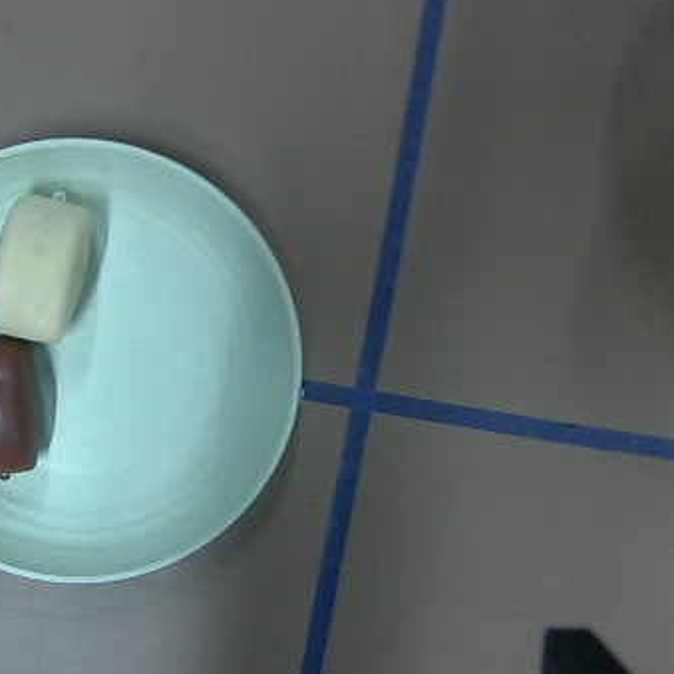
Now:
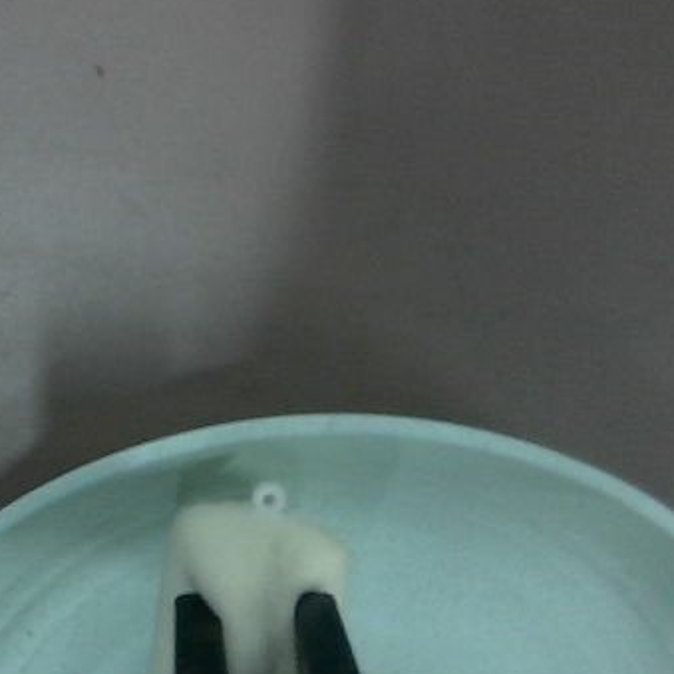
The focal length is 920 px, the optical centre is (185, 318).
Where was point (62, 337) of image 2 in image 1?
[0, 112]
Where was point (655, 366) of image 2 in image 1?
[254, 144]
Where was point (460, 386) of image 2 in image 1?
[171, 147]
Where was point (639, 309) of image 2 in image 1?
[247, 118]
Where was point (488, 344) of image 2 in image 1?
[183, 129]
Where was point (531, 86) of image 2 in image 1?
[201, 19]
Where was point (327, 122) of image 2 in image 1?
[117, 28]
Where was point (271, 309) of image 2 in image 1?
[91, 106]
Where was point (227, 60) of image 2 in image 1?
out of view
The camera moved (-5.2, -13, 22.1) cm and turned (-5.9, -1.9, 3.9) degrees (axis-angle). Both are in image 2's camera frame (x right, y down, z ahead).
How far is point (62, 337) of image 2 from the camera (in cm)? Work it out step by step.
Match in image 1: (0, 112)
Lens distortion: small
Without the rotation = (0, 112) rotated by (5.9, 1.9, -3.9) degrees = (10, 24)
Parallax in y = 24 - 337 = -313 px
Pixels from centre = 24 - 318 = -294 px
Depth = (focal length × move down - pixels from centre × move ahead) / parallax = (920 × (-13) - (-294) × 22.1) / (-313) = (-11960 - (-6497.4)) / (-313) = -5462.6 / (-313) = 17.5 cm
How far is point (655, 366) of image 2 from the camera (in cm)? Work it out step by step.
Match in image 1: (254, 144)
Lens distortion: small
Without the rotation = (254, 144) rotated by (5.9, 1.9, -3.9) degrees = (271, 37)
Parallax in x = 271 - 655 = -384 px
Pixels from centre = 271 - 185 = 86 px
Depth = (focal length × move right - pixels from centre × move ahead) / parallax = (920 × (-5.2) - 86 × 22.1) / (-384) = (-4784 - 1900.6) / (-384) = -6684.6 / (-384) = 17.4 cm
